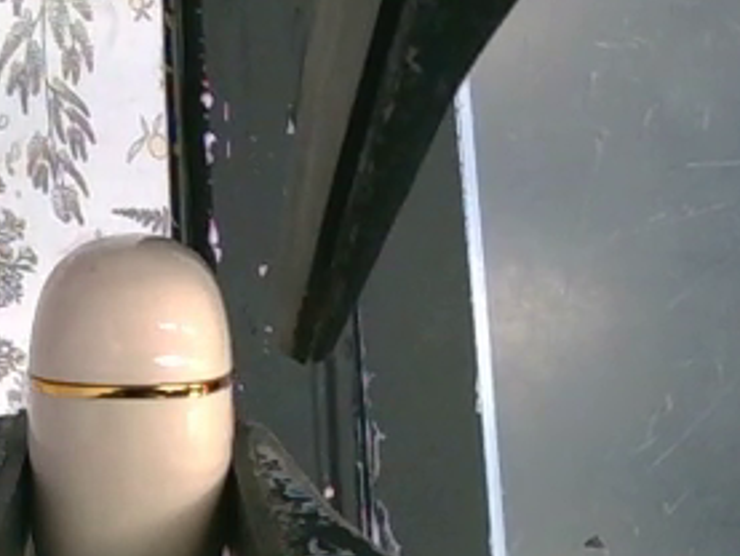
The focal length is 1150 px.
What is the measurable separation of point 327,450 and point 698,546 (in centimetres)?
20.7

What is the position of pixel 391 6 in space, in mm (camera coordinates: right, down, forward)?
(1, -25, 108)

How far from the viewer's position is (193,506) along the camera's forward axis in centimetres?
11.9

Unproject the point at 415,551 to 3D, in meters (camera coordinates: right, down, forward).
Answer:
(0.015, 0.103, 0.442)

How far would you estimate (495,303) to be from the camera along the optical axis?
489 millimetres

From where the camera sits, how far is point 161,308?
11.9 cm

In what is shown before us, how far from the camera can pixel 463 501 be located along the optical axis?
0.460m

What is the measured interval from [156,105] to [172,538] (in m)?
0.303

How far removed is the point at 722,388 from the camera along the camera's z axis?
1.881 feet

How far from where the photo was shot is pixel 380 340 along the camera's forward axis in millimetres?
446

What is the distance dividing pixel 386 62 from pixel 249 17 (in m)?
0.332

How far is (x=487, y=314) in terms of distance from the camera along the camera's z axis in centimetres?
48.5

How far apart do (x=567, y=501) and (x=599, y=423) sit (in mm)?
39

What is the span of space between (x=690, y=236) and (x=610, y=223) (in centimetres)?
5.5

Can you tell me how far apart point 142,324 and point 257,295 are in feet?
0.988

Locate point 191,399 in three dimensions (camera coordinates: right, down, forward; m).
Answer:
(-0.019, 0.013, 0.118)

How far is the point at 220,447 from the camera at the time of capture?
0.123m

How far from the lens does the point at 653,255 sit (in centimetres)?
55.6
